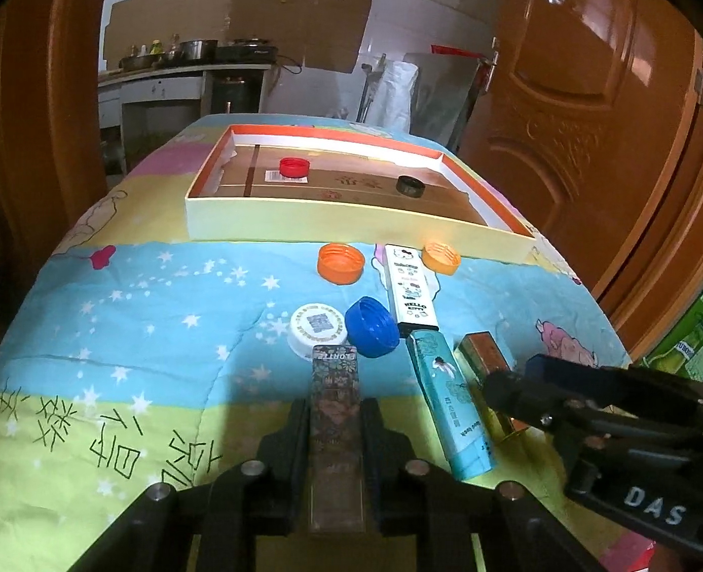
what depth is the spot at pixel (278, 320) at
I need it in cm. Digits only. 16.1
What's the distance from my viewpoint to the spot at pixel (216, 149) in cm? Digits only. 26.6
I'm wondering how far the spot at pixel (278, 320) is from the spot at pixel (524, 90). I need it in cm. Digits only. 101.6
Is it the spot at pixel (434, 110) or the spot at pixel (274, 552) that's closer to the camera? spot at pixel (274, 552)
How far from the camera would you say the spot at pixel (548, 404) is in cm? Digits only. 9.4
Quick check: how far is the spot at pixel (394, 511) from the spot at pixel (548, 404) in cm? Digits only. 7.3
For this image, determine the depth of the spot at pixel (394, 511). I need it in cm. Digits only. 6.2
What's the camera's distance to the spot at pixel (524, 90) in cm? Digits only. 71.0
